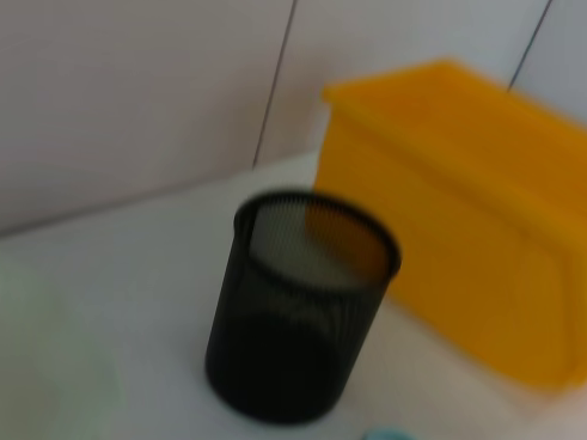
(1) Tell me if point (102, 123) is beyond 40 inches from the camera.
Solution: No
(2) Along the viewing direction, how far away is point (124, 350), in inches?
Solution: Around 18.5 inches
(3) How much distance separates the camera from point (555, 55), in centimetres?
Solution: Around 81.0 centimetres
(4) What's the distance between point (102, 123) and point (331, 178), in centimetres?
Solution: Around 20.2 centimetres
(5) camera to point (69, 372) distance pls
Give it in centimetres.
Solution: Around 44.0 centimetres
